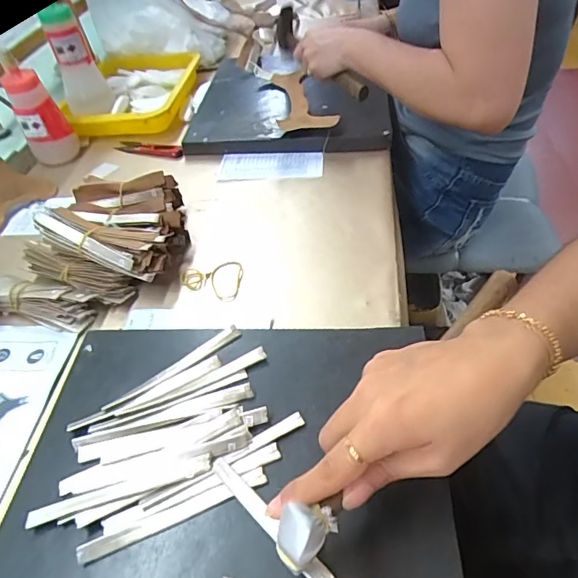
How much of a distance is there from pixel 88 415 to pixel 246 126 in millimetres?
451

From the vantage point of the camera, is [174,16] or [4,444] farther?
[174,16]

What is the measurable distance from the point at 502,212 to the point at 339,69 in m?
0.40

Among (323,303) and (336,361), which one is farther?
(323,303)

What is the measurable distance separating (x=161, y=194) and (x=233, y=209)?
0.09 metres

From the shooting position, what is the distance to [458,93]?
48.1 cm

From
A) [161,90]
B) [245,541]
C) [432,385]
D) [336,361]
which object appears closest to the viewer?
[432,385]

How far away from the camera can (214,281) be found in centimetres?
48.9

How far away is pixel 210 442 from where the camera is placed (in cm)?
33.6

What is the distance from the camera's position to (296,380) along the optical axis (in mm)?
372

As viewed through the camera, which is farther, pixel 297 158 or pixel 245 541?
pixel 297 158

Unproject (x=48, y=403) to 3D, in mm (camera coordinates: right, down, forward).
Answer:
(-202, 96, 399)

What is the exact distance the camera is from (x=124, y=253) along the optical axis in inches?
17.99

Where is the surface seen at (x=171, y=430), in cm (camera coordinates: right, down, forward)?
(-8.7, 10.5, 35.1)

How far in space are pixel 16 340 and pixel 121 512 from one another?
0.23 metres

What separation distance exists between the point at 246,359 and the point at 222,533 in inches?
5.01

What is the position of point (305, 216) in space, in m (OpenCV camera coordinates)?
(0.020, -0.087, 0.541)

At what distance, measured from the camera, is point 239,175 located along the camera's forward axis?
2.051 feet

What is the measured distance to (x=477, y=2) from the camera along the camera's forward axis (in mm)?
454

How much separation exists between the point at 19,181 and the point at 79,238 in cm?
22.6

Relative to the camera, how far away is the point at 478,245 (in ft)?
2.44

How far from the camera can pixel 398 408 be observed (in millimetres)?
243

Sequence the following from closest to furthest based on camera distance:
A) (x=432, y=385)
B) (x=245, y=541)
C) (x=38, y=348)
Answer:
(x=432, y=385), (x=245, y=541), (x=38, y=348)
